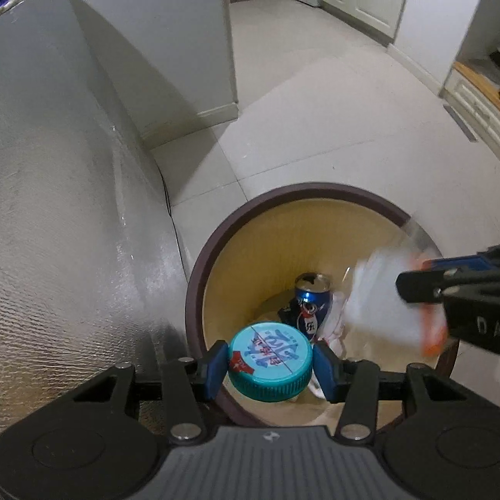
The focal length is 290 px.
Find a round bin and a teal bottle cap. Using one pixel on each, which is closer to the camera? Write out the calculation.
Round bin: at (194, 292), depth ~ 23.3 cm
Teal bottle cap: at (271, 356), depth ~ 13.7 cm
Depths: 13.7 < 23.3
Answer: teal bottle cap
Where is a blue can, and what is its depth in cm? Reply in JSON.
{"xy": [311, 304], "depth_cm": 41.8}
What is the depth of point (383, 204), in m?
0.268
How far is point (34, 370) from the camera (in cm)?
12.7
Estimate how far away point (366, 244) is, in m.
0.326
